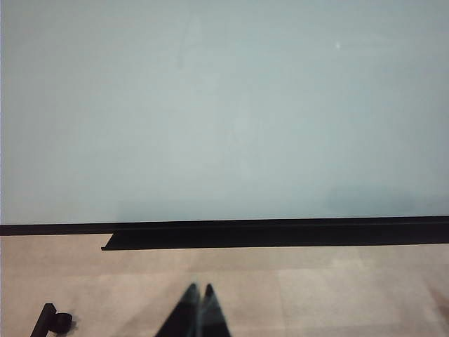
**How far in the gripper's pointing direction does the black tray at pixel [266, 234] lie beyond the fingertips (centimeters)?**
26.3 cm

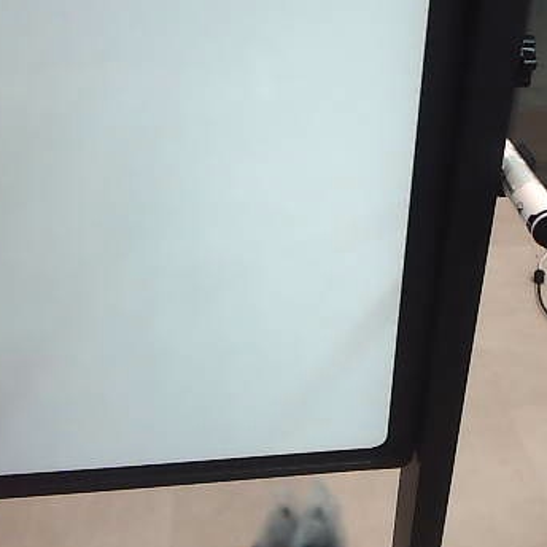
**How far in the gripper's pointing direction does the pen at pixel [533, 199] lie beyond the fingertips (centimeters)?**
20.1 cm

